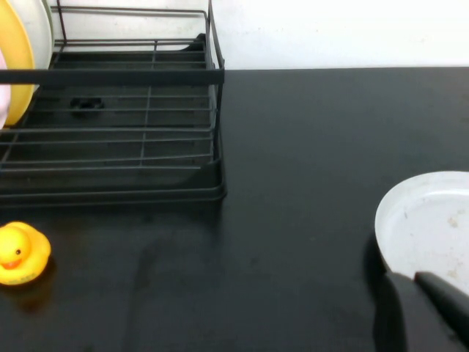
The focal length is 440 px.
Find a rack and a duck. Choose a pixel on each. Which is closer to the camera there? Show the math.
Rack: at (119, 125), depth ≈ 52.6 cm
Duck: at (25, 248), depth ≈ 34.3 cm
Depths: 34.3 < 52.6
Closer to the camera: duck
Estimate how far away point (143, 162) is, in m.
0.471
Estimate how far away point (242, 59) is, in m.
0.706
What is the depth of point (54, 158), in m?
0.475
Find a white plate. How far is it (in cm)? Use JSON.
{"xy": [422, 215], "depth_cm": 43.3}
